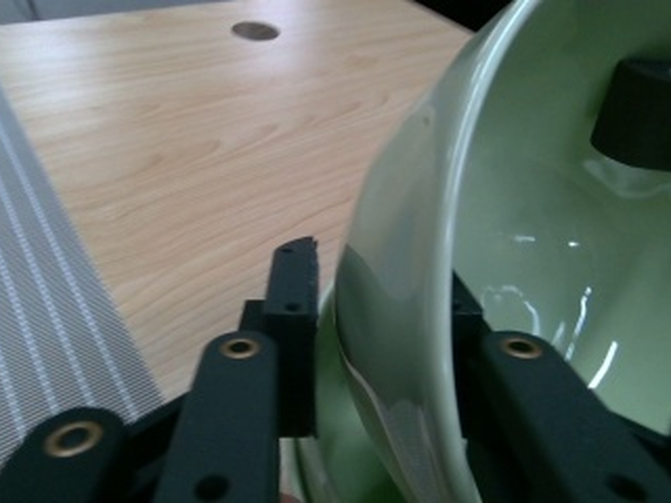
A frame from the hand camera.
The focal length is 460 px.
(1) Say which is more distant from the camera: point x=170, y=80 or point x=49, y=336.
Solution: point x=170, y=80
(2) What's the range from the camera to point x=495, y=193? Write numbers in words.
Solution: thirteen centimetres
(3) What's the camera depth reading for point x=63, y=279? Write numbers in words.
Solution: twenty-two centimetres
